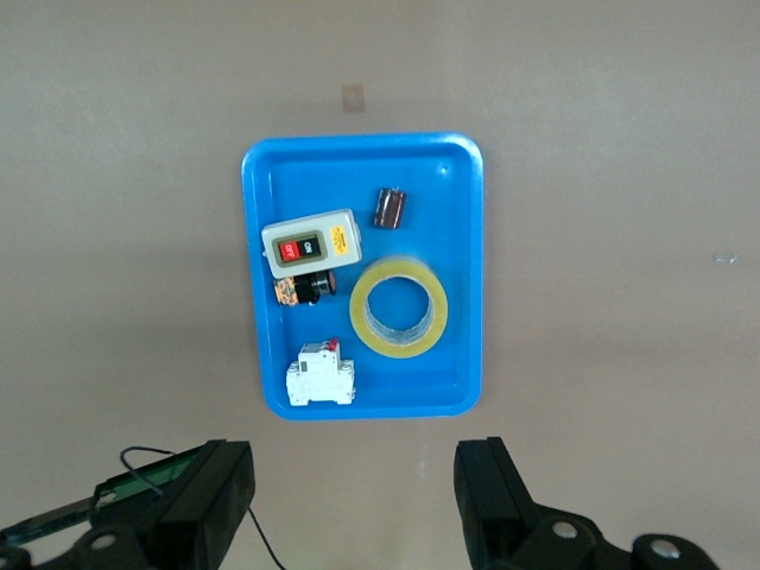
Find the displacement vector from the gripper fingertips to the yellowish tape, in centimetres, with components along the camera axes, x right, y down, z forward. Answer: (2.3, -0.1, 36.2)
